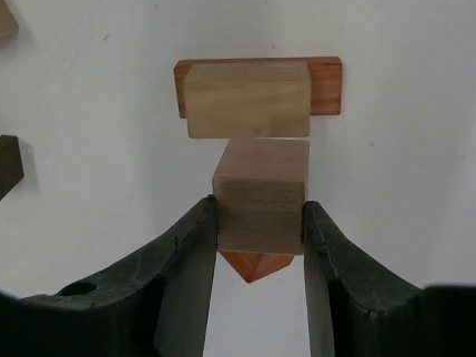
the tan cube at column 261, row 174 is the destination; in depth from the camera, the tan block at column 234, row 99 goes closer
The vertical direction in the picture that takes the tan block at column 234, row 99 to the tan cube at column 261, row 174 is down.
